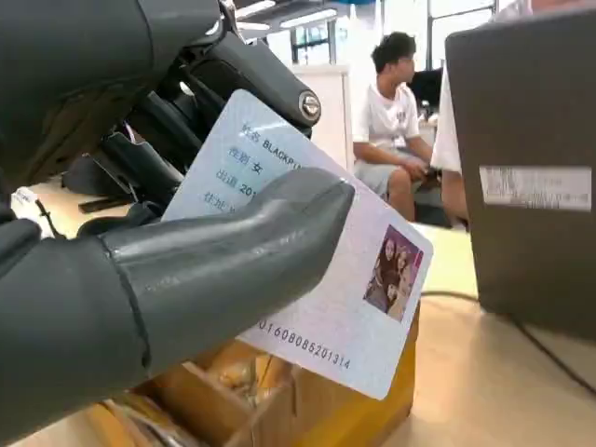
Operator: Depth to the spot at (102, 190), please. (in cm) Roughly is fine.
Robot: 105
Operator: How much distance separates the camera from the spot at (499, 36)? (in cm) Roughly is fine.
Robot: 26
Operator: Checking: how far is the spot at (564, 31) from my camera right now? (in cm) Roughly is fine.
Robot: 24
